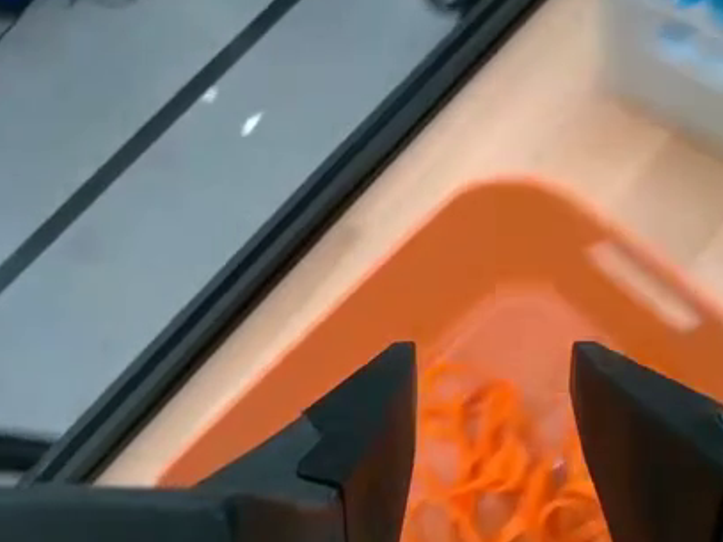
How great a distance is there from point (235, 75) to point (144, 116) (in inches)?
10.74

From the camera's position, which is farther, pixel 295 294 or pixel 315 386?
pixel 295 294

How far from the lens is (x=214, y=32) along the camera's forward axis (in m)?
1.691

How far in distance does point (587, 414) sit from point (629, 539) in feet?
0.070

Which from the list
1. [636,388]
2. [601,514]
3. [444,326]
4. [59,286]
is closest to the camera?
[636,388]

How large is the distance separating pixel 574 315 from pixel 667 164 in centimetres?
9.6

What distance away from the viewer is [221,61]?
1643 mm

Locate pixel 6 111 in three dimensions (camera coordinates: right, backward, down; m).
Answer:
(-1.030, -1.845, -0.469)

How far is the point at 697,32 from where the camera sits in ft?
0.717

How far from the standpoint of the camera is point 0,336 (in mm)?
1533

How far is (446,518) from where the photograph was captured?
0.248m

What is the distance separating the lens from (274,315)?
0.314 metres

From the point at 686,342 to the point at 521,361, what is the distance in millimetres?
79

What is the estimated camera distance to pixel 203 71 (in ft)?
5.404

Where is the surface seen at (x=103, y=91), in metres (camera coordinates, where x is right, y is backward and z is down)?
(-0.718, -1.741, -0.507)

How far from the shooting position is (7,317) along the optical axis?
154.9 centimetres

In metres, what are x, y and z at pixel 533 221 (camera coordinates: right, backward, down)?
(0.070, -0.226, -0.020)

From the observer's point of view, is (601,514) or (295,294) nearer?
(601,514)

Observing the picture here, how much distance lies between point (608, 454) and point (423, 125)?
26.7 cm

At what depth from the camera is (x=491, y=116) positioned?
0.319 m

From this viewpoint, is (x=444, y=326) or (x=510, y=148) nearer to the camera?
(x=444, y=326)

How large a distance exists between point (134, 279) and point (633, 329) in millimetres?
1389

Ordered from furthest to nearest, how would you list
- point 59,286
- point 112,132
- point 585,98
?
point 112,132 > point 59,286 > point 585,98
